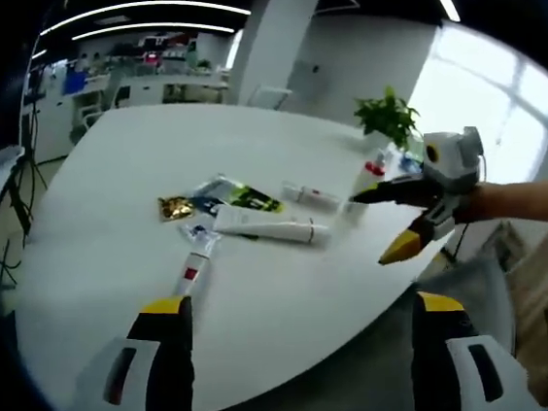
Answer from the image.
Whats the length of the white tube @ 238,221
(in cm) ~18.7 cm
how wide would u say the white tube @ 238,221 is
(in cm) ~4.0 cm
Work out how far the white tube @ 238,221 is from the bottle @ 371,174. (in cm) ~25.5 cm
